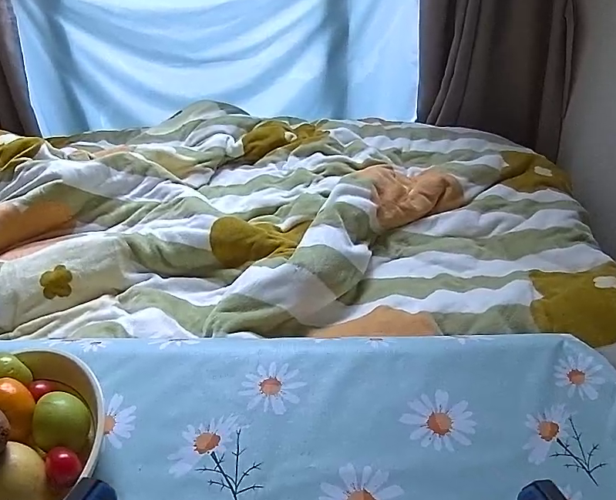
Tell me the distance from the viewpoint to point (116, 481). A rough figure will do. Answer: 0.32 m
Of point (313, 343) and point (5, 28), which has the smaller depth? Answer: point (313, 343)
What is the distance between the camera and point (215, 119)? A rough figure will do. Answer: 1.28 m
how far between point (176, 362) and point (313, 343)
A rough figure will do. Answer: 0.13 m
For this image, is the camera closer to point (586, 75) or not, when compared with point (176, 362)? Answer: no
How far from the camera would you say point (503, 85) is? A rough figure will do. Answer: 1.32 m
